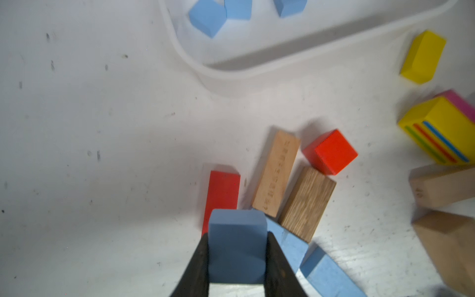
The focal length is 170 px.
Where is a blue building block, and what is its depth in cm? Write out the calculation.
Location: (236, 228)
Edge pixels: (208, 246), (266, 247)
Size in the image = √((266 - 208)² + (247 - 246)²) = 58 px
Actual size ≈ 2.8 cm
Depth = focal length · actual size / size in the image = 170 · 2.8 / 58 = 8.2 cm
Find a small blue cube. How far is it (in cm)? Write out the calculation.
Location: (236, 9)
Edge pixels: (225, 9), (251, 9)
Size in the image = 251 - 225 = 26 px
Actual size ≈ 2.8 cm
Depth = focal length · actual size / size in the image = 170 · 2.8 / 26 = 18.3 cm
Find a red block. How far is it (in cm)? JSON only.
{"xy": [329, 153], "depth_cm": 14.8}
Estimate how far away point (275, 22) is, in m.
0.195
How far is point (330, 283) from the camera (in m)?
0.147
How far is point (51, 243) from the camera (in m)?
0.167
